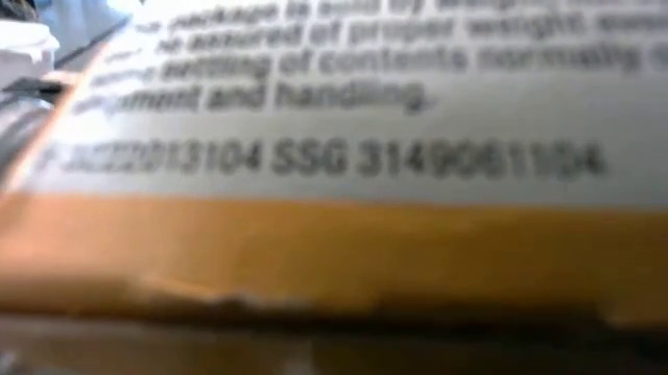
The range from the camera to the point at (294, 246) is 4.9 centimetres.
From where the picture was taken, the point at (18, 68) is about 145.1 centimetres away.
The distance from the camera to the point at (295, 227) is 5.0 centimetres.
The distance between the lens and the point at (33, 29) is 155.9 centimetres.
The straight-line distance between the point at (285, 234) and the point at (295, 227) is 0.2 centimetres.
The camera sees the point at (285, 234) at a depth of 5.0 centimetres.
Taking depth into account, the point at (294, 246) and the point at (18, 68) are 203.8 centimetres apart.
